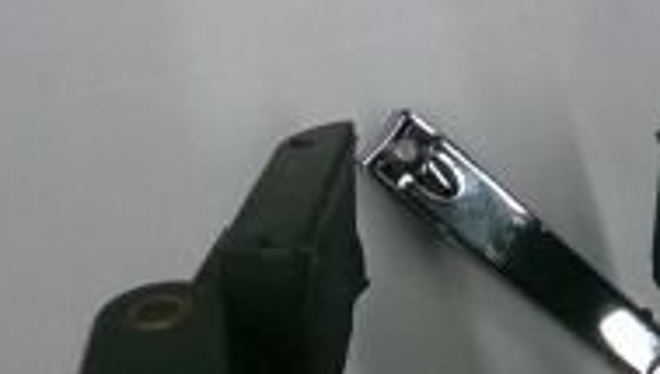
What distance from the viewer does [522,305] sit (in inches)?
4.60

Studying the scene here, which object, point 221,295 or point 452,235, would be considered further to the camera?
point 452,235

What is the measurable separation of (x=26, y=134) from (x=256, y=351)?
7.4 cm

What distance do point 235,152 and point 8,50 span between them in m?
0.042

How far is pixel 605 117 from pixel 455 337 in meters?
0.043

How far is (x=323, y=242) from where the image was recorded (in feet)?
0.257

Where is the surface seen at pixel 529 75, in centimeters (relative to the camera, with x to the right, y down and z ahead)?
(3.3, -1.8, 12.1)

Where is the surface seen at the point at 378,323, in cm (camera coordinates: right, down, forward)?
(0.8, 2.1, 12.0)

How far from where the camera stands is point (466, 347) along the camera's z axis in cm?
11.7

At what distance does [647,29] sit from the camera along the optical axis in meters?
0.120

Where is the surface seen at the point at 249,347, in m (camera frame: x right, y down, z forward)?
(-0.007, 0.015, 0.076)

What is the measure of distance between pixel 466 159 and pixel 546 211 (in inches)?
0.61

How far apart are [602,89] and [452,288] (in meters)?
0.041

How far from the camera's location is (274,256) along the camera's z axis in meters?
0.072

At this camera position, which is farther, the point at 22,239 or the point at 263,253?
the point at 22,239

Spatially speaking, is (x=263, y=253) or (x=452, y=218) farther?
(x=452, y=218)

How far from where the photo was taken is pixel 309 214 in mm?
78

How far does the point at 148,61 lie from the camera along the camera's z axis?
0.130m

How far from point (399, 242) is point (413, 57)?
0.100 feet

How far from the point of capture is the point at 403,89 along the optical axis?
0.124 meters

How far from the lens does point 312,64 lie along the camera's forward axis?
12.6 centimetres
